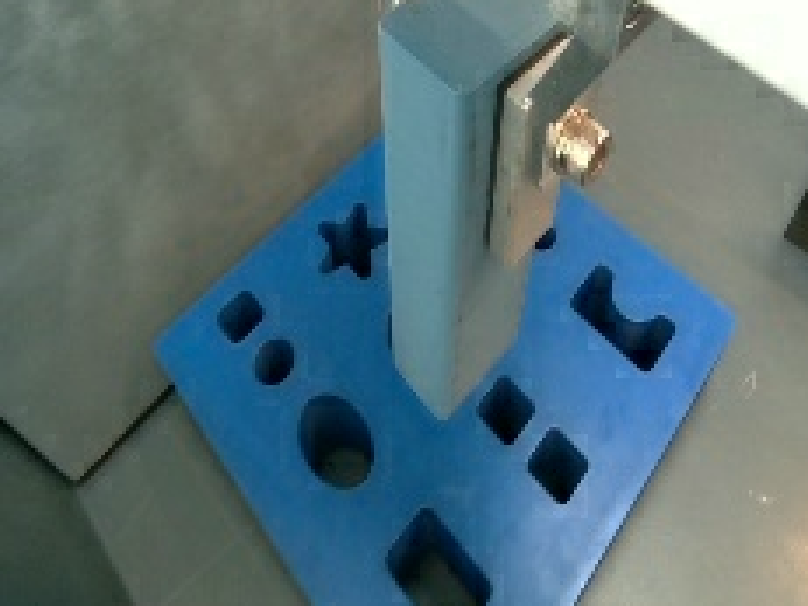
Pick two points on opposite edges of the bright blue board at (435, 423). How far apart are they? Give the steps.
True span ≈ 23.4 cm
Opposite edges: (234, 267), (605, 555)
Apparent span = √((605 − 234)² + (555 − 267)²) = 470 px
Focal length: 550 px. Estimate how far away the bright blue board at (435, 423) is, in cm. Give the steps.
Depth = focal length × true span ÷ apparent span = 550 × 23.4 ÷ 470 = 27.4 cm
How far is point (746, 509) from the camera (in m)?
0.30
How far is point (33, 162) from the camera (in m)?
0.30
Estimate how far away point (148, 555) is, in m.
0.30
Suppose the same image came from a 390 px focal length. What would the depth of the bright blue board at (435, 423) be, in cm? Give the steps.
Depth = focal length × true span ÷ apparent span = 390 × 23.4 ÷ 470 = 19.4 cm
